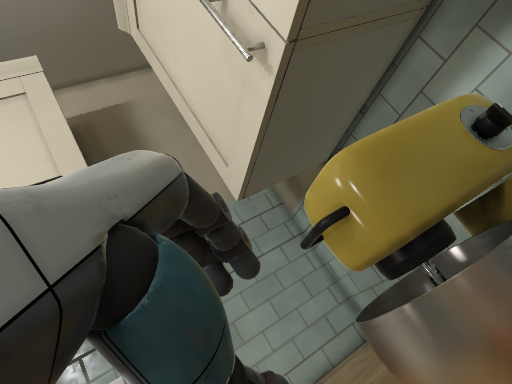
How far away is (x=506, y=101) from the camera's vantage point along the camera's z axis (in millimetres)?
560

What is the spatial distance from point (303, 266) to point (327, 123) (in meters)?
0.659

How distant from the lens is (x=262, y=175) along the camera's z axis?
83.8 centimetres

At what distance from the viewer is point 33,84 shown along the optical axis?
1.041 m

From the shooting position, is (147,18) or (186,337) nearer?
(186,337)

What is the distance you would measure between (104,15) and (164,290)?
1524mm

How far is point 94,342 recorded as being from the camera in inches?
3.58

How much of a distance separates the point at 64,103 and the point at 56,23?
32.5cm

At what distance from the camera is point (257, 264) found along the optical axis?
229 mm

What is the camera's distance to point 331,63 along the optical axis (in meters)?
0.581

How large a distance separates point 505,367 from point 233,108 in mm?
607

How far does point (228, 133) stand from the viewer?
0.786m

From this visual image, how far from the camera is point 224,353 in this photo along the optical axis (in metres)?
0.108

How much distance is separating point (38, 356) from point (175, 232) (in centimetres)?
14.6

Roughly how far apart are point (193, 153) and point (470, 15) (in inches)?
42.75

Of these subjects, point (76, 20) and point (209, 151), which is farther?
point (76, 20)

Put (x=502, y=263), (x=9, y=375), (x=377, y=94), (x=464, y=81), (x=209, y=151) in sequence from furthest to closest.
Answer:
(x=209, y=151) > (x=377, y=94) > (x=464, y=81) > (x=502, y=263) > (x=9, y=375)

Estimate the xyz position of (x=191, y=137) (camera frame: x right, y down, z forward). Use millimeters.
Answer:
(-287, -242, 1468)

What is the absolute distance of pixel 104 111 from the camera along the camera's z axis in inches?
56.96

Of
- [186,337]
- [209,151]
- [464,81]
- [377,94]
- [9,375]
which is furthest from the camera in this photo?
[209,151]

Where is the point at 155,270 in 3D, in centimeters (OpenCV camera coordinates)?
(-2.9, 2.3, 9.5)

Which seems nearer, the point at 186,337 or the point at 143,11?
the point at 186,337

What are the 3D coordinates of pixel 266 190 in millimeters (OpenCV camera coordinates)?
(45, -6, 1406)
